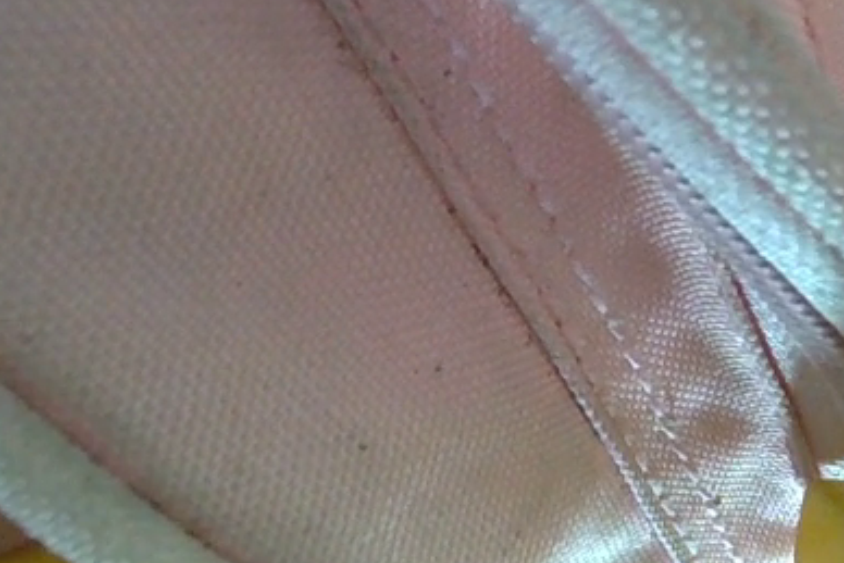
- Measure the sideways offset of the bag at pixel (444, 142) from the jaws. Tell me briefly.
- About 0.8 cm left.
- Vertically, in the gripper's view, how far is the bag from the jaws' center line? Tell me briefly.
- Jog 4.5 cm up.
